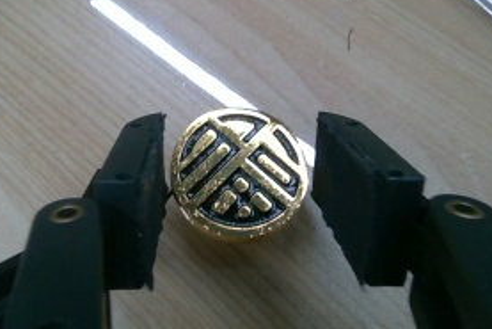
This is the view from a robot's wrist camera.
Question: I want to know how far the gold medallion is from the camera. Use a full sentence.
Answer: From the viewpoint of this photo, the gold medallion is 89 mm away.

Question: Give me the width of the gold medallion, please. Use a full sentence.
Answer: The gold medallion has a width of 31 mm.

